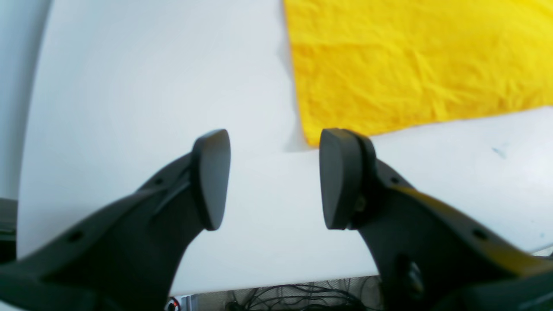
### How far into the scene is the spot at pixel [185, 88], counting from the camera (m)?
0.273

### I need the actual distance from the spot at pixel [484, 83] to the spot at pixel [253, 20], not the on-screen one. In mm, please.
264

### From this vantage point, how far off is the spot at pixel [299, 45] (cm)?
26.9

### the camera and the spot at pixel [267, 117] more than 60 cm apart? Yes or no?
no

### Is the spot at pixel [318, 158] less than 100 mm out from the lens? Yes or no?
no

